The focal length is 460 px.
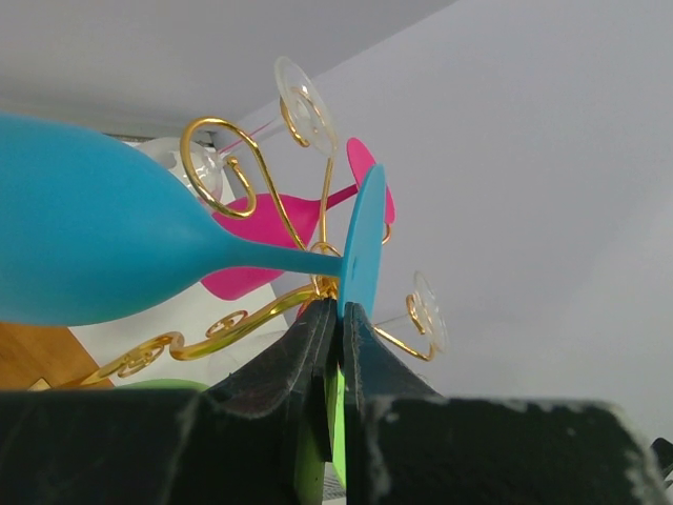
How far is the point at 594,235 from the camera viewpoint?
697mm

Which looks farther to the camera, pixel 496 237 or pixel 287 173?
pixel 287 173

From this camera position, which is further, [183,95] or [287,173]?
[287,173]

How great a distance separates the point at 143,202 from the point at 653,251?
762 millimetres

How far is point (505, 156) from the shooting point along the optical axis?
0.71 metres

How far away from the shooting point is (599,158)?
0.67m

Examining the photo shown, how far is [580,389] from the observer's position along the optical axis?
0.75 m

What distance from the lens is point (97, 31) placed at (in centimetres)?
46.0

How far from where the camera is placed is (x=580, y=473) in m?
0.03

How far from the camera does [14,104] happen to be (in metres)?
0.52

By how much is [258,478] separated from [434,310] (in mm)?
341

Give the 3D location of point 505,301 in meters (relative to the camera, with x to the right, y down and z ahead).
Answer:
(0.285, 0.083, 0.756)

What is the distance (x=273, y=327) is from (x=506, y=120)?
0.51 metres

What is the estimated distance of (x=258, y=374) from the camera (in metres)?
0.09

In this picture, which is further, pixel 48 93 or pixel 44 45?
pixel 48 93

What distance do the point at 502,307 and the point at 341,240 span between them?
0.987ft

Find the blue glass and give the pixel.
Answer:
[61,238]

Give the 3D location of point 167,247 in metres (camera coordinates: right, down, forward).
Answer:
(-0.056, -0.002, 0.153)
